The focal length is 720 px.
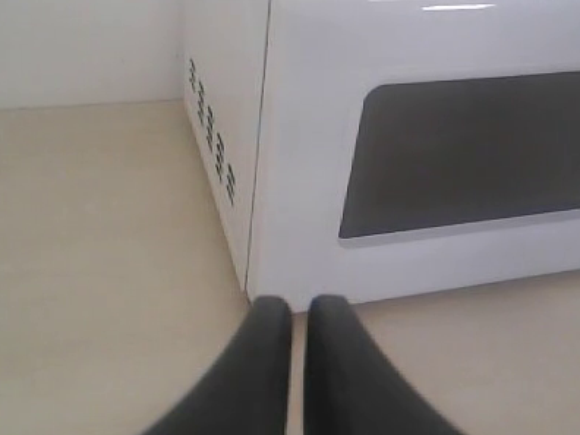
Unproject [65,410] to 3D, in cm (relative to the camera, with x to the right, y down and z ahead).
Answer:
(-13.8, 11.9, 45.8)

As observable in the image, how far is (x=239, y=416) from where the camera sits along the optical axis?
0.08m

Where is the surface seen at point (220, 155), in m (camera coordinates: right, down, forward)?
(-0.053, -0.047, 0.552)

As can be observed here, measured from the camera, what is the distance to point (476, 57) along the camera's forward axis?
0.40m

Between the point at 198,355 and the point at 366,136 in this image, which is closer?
the point at 366,136

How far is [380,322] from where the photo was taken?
1.752ft

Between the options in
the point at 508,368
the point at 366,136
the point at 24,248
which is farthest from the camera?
the point at 24,248

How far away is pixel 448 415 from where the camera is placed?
48.0 cm

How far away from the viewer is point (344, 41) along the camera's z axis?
0.38 meters

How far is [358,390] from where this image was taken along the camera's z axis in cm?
8.6

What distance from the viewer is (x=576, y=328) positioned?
1.800 feet

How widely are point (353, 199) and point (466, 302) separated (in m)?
0.16

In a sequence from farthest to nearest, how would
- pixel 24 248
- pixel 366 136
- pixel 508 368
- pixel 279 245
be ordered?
pixel 24 248
pixel 508 368
pixel 279 245
pixel 366 136

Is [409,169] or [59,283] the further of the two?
[59,283]

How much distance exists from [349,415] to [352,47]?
32.0 cm

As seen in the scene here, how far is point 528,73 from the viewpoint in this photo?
0.43 meters

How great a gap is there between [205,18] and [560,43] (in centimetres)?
26.3

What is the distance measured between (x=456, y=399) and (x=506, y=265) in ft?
0.39

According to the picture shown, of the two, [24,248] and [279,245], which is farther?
[24,248]

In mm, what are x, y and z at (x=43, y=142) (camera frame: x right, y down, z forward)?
(-224, -68, 662)

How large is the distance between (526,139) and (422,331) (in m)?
0.16

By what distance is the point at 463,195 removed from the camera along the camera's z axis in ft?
1.61

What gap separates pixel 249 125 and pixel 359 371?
1.219ft
